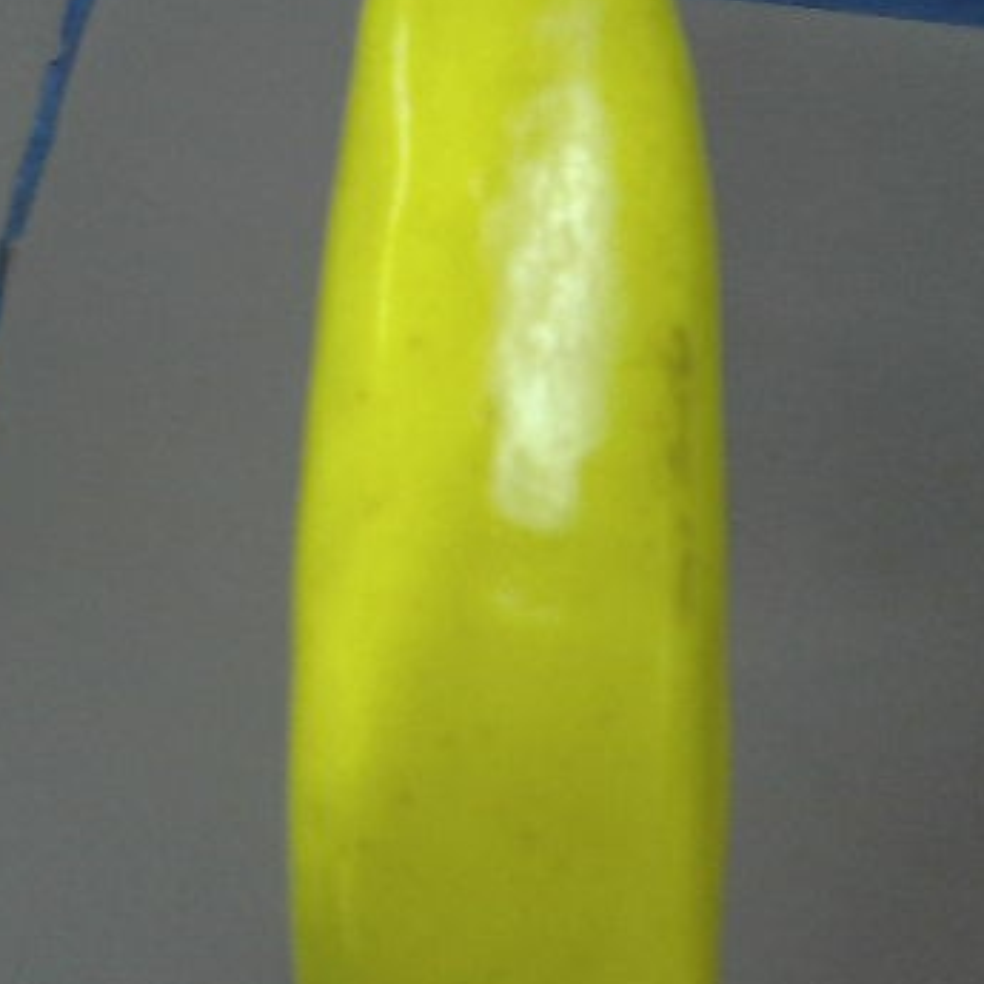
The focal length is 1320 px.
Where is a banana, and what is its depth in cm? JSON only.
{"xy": [506, 754], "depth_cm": 11.3}
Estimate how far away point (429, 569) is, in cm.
11.7
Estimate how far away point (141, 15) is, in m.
0.394
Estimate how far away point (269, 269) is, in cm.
36.6
